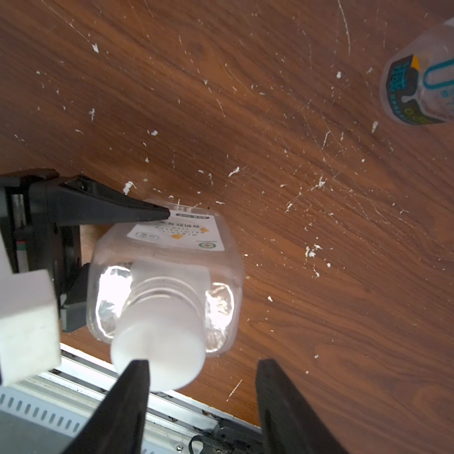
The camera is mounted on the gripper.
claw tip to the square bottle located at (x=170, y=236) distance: 8.5 centimetres
